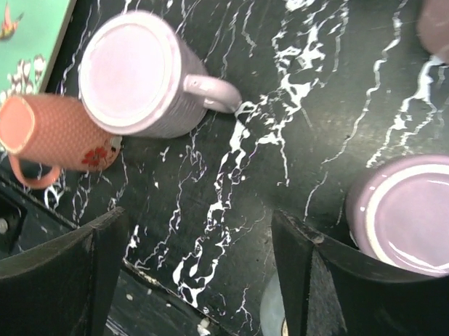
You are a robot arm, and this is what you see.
Estimate the width of the mug located at column 149, row 90: is it above 6.4 centimeters? -> Yes.
So if the mug located at column 149, row 90 were to go to where the handle located at column 204, row 86 is, what's that move in the camera's left/right, up/down and forward/back? In cm, please. -> right by 4.4, up by 0.1, back by 0.5
